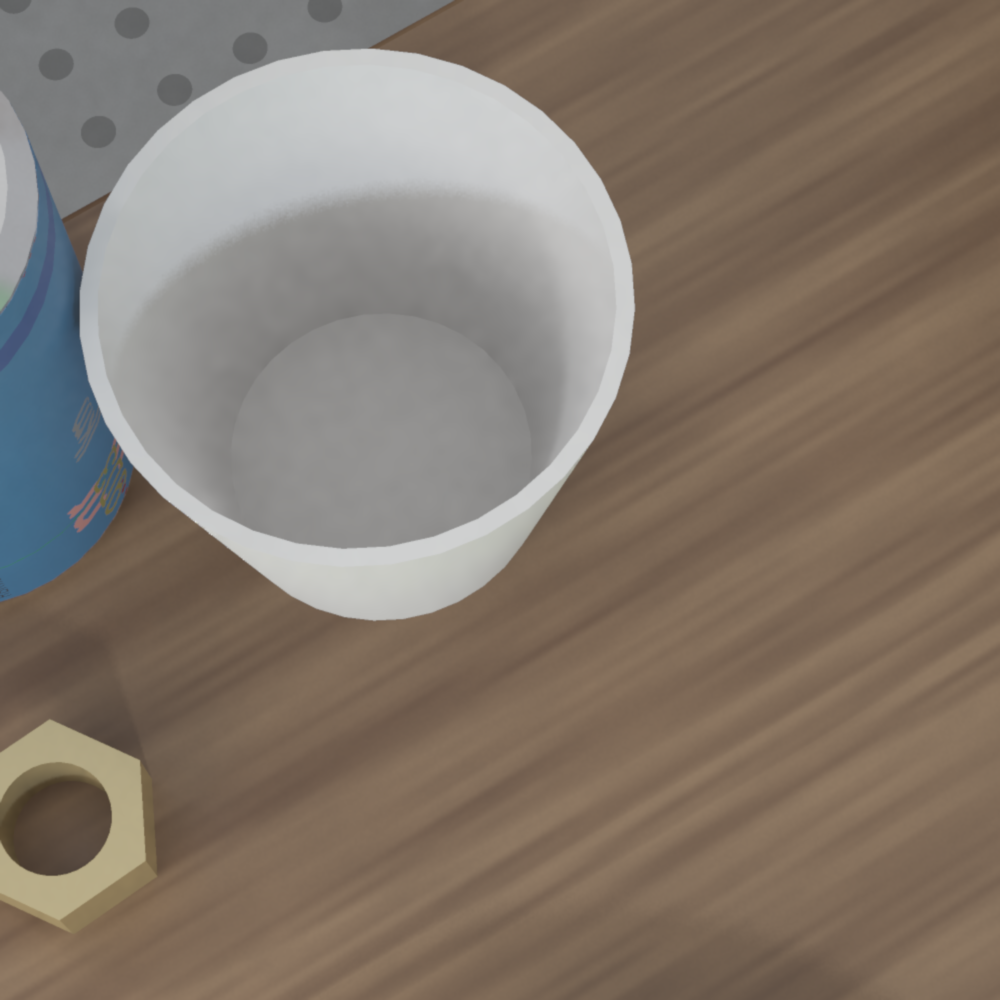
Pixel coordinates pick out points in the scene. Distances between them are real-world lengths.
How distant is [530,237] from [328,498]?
7.1cm

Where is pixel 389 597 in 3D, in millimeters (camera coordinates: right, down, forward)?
(-20, 17, 490)

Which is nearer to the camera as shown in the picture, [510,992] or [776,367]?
[510,992]

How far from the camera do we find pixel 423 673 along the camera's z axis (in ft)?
1.72

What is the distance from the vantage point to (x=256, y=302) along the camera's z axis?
0.52 metres

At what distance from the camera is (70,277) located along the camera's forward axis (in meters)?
0.46

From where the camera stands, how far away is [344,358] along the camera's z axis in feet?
1.77

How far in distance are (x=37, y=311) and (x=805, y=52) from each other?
19.5 centimetres

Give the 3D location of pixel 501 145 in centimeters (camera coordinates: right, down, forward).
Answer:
(0.0, -6.1, 47.8)

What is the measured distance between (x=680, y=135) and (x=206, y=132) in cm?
12.3

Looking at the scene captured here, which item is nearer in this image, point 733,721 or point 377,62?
point 377,62

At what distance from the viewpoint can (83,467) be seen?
49.7 cm

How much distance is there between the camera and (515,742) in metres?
0.52

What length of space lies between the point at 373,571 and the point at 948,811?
13.2 cm

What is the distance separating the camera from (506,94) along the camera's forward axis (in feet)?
1.53

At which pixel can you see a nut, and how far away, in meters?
(124, 842), 0.499 meters

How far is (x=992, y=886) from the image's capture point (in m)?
0.51

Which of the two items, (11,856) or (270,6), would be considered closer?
(11,856)
